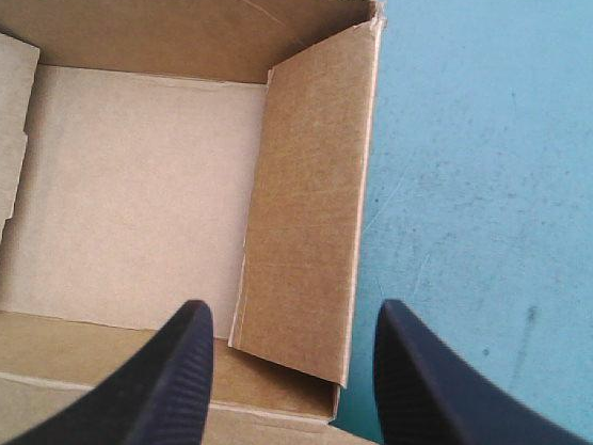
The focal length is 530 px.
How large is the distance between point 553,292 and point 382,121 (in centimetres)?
15.4

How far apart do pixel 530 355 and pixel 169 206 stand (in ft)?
0.798

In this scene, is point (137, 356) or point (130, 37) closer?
point (137, 356)

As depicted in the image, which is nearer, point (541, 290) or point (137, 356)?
point (137, 356)

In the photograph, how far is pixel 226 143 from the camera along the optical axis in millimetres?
339

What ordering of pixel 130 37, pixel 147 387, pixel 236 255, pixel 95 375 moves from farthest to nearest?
1. pixel 236 255
2. pixel 130 37
3. pixel 95 375
4. pixel 147 387

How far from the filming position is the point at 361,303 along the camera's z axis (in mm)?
344

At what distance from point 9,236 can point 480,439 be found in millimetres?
337

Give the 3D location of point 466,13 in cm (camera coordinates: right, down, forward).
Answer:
(11.9, -14.7, 36.9)

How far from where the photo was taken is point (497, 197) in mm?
350

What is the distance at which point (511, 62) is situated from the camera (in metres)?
0.362

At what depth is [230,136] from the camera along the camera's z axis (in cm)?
33.9

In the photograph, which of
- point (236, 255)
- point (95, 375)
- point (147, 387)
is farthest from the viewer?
point (236, 255)

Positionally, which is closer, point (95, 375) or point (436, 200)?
point (95, 375)

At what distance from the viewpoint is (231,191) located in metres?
0.334

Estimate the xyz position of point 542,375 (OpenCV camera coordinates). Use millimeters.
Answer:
(150, 93, 332)

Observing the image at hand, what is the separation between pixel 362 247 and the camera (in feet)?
1.147

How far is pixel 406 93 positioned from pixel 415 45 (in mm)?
36

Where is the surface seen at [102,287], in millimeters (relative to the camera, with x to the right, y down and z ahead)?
(-121, 40, 329)

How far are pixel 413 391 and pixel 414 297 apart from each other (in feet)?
0.847

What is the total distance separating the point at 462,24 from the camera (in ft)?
1.207

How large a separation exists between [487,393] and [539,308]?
11.17 inches

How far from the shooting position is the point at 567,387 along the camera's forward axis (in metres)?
0.330
